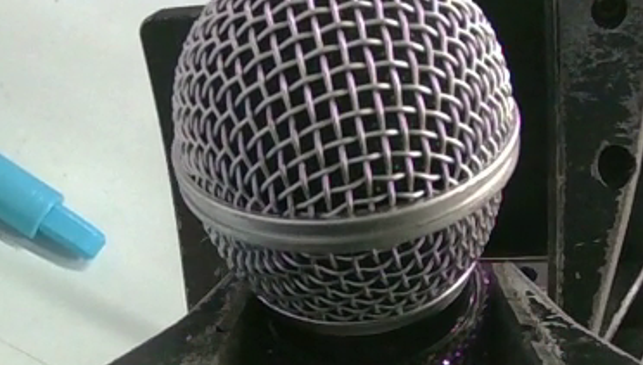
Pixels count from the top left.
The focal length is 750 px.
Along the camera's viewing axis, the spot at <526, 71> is 16.2cm out.
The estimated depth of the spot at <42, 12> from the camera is 62.0cm.
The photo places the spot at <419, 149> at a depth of 8.9cm.
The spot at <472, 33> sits 9.7cm from the camera.
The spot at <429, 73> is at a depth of 9.1cm.
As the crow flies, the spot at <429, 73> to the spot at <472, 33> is 1.1cm.
